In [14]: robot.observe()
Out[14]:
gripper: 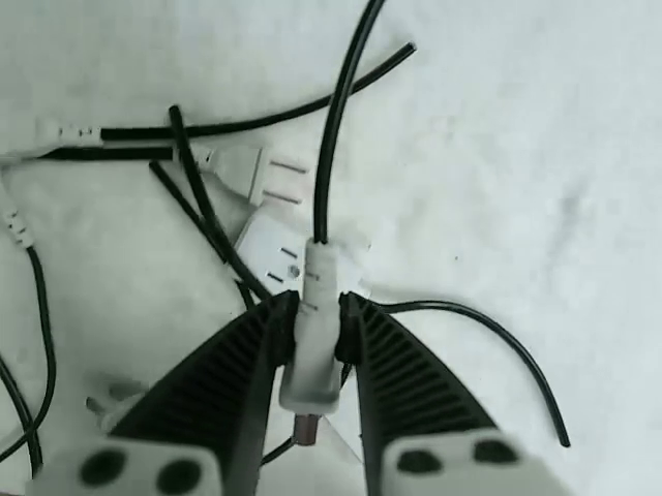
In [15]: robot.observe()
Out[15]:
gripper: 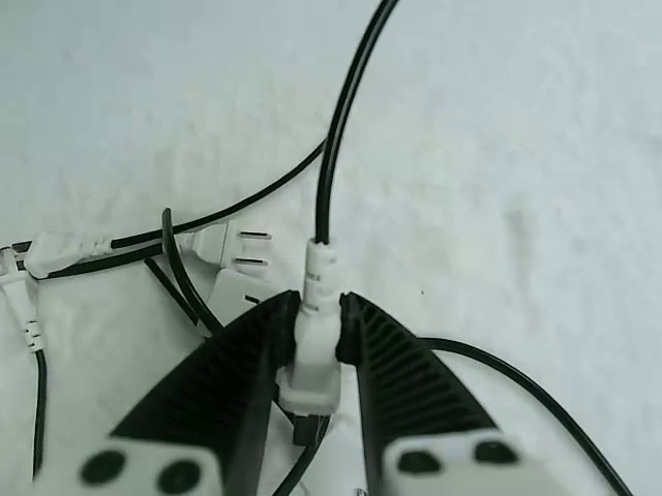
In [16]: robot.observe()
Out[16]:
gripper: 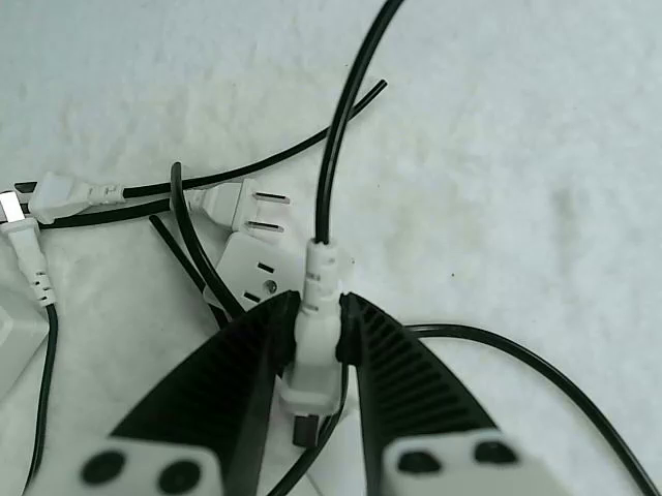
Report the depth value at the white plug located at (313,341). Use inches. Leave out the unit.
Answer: 5.1
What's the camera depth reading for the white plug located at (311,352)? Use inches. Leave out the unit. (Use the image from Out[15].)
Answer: 5.1
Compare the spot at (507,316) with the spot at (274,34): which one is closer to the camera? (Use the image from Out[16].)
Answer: spot at (507,316)
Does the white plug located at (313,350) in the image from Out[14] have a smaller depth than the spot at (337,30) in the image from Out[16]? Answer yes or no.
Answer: yes
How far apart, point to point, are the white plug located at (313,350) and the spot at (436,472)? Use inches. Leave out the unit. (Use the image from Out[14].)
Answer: 2.4
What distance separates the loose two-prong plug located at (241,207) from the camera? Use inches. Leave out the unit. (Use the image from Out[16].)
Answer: 7.6
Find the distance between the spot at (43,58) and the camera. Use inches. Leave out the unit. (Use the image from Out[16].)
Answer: 9.7
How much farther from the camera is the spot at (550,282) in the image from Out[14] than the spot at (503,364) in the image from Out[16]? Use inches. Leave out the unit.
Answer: 1.0
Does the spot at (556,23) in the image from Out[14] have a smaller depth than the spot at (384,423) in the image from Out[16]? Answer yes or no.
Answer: no
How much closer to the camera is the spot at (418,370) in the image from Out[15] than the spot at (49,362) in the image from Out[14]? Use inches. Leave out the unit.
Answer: 4.3
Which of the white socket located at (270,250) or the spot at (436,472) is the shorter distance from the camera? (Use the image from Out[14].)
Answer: spot at (436,472)
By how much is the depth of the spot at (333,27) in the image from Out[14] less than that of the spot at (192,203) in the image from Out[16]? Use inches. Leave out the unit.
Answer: 1.2
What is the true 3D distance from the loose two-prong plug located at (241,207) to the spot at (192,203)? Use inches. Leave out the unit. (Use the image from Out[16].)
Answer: 1.0
